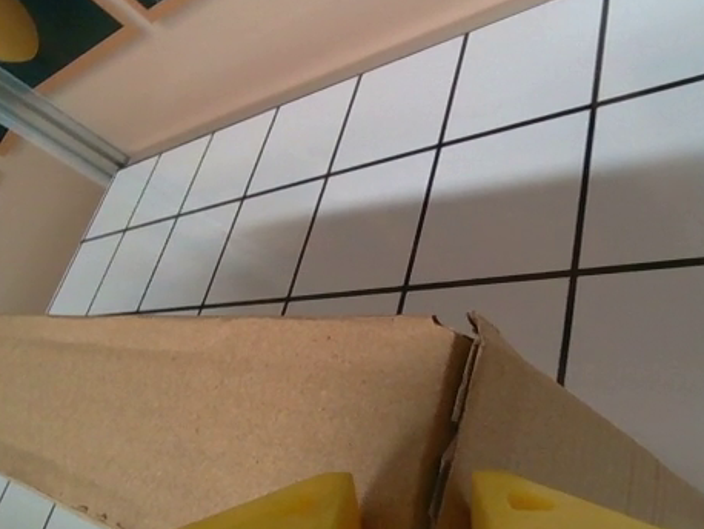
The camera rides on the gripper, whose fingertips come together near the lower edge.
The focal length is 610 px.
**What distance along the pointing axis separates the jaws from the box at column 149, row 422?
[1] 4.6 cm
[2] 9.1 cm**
[1] 4.6 cm

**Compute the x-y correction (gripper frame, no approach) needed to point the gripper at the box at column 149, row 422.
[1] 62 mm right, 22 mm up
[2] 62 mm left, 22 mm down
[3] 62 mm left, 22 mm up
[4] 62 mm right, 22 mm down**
[2] 62 mm left, 22 mm down

